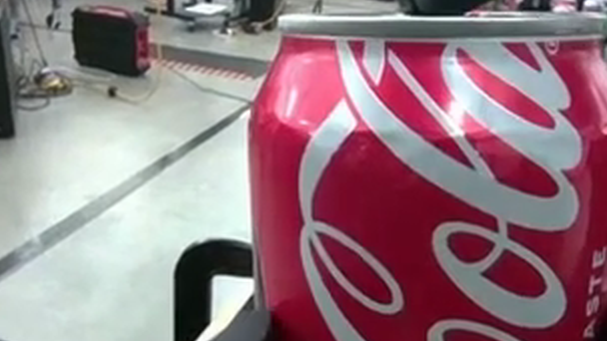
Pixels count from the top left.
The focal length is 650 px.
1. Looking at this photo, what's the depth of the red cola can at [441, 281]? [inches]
3 in
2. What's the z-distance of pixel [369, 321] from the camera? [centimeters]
9 cm
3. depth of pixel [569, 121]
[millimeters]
83 mm
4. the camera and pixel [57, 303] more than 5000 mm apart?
no
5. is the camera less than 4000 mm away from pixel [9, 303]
yes
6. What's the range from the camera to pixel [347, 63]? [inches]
4 in
